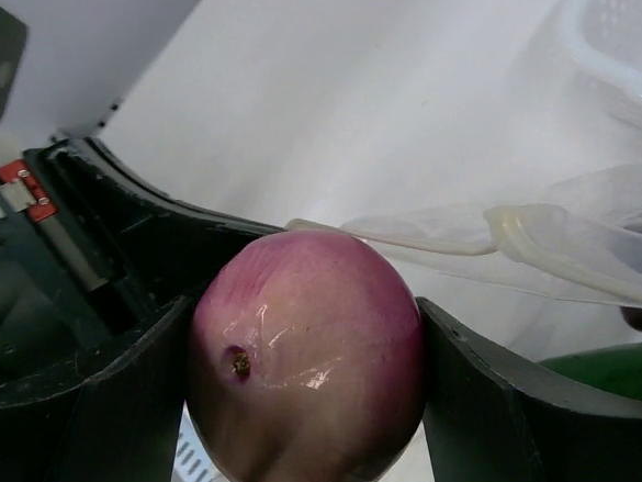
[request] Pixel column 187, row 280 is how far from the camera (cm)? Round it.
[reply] Approx. 18cm.
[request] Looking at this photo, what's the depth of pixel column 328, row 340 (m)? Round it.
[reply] Approx. 0.10m.
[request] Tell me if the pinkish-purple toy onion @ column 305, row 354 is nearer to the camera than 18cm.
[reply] Yes.
